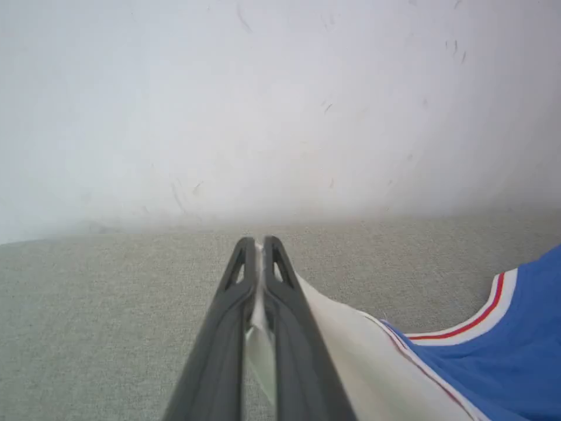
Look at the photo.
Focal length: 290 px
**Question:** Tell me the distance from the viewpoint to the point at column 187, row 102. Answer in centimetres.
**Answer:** Approx. 38.1 centimetres

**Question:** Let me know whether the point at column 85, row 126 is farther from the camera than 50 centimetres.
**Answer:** No

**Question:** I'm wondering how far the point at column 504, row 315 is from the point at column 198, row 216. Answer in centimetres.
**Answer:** Approx. 43.5 centimetres

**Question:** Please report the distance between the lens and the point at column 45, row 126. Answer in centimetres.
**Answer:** Approx. 37.8 centimetres

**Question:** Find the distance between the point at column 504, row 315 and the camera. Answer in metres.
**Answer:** Approx. 0.274 metres

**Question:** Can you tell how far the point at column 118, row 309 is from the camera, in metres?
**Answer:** Approx. 0.266 metres

